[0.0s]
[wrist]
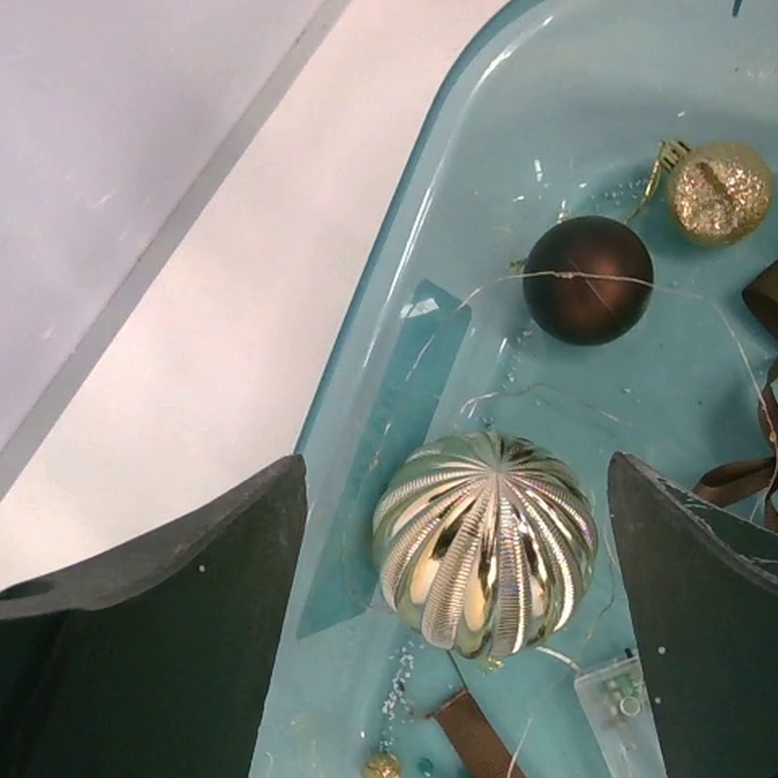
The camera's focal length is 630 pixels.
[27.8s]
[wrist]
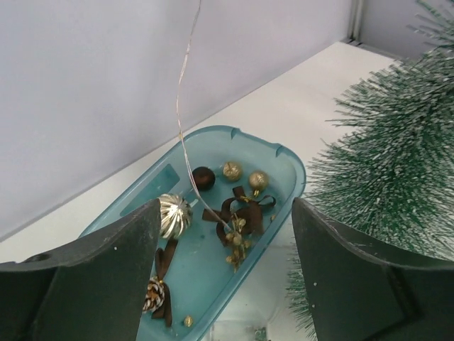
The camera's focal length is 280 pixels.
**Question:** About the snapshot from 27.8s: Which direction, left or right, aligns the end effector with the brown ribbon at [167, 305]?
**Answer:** It's left for the brown ribbon at [167, 305].

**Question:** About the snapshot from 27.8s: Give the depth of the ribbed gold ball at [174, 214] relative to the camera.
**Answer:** About 0.441 m from the camera.

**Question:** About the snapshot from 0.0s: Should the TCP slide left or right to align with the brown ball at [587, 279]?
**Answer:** For the brown ball at [587, 279], it's right.

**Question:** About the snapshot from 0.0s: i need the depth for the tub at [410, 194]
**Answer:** Estimated at 0.193 m.

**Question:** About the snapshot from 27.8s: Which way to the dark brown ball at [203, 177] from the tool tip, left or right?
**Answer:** Left.

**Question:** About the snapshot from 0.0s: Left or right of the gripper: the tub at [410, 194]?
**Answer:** Left, judging by the image.

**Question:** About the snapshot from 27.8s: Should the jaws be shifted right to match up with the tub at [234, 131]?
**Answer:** yes

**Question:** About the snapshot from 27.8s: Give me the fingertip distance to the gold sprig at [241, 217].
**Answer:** Around 0.324 m to the gold sprig at [241, 217].

